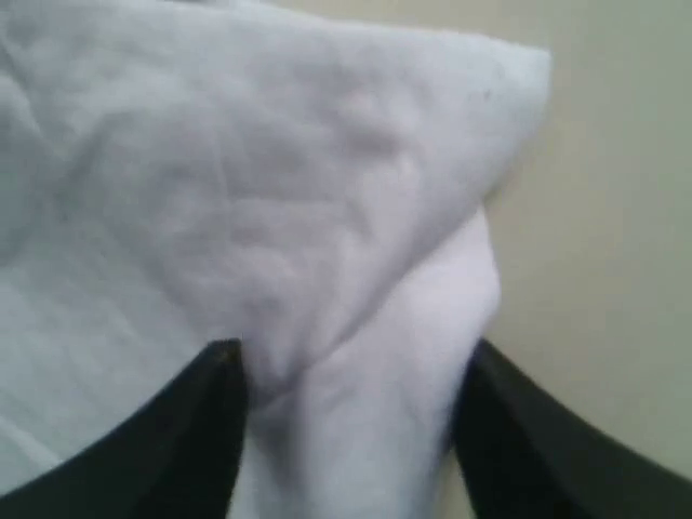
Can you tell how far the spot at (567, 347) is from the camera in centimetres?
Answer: 11.9 centimeters
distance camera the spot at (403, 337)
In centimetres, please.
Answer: 11.5 centimeters
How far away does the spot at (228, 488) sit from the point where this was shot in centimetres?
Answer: 10.3 centimeters
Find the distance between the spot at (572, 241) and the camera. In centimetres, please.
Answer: 11.3 centimeters
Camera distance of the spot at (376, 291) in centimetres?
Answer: 11.6 centimeters
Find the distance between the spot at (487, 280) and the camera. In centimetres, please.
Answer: 11.6 centimeters
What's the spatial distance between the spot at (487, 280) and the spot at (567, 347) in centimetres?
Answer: 2.4 centimeters
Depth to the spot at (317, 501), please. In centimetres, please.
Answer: 11.8 centimeters
